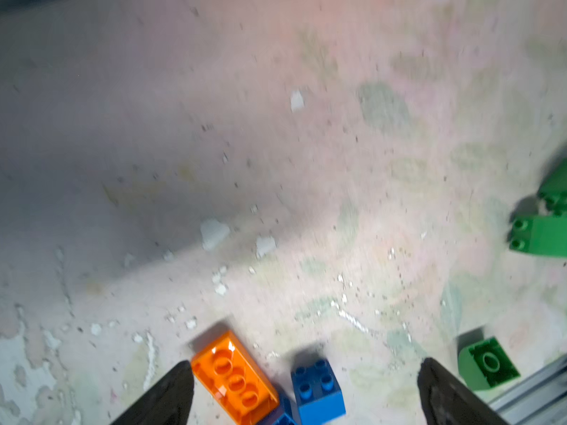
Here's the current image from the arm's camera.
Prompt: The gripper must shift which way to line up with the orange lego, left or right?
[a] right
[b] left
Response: [b] left

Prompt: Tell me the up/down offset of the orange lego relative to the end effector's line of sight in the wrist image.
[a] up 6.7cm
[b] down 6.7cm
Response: [b] down 6.7cm

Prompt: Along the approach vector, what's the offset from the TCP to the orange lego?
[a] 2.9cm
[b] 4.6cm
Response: [b] 4.6cm

